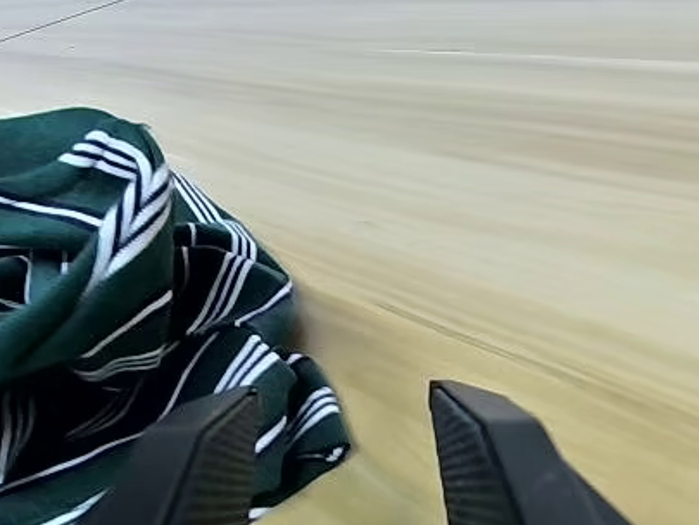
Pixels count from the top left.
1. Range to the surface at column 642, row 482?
116 mm
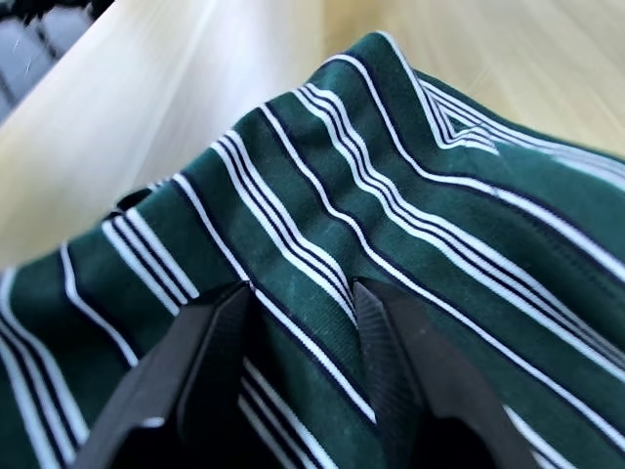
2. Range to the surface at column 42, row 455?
77 mm
